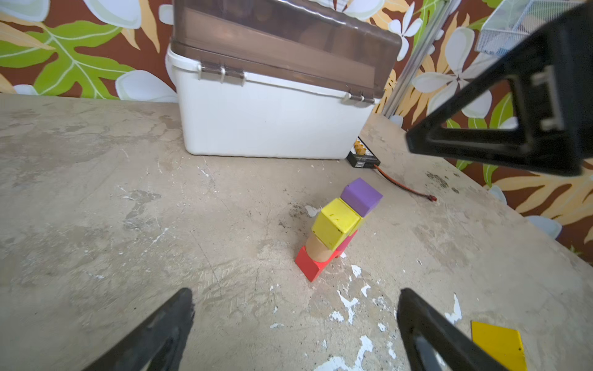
**am I lined up on the tower at (x=337, y=231) to within 1 in**
no

**am I lined up on the red slab at (x=309, y=265) to within 2 in**
no

**am I lined up on the tan cylinder at (x=317, y=248) to within 1 in**
no

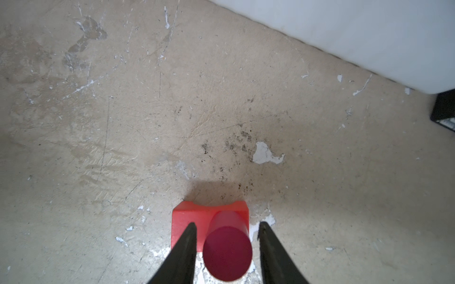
**am I lined up on the red block at (x=188, y=214) to within 0.6 in**
no

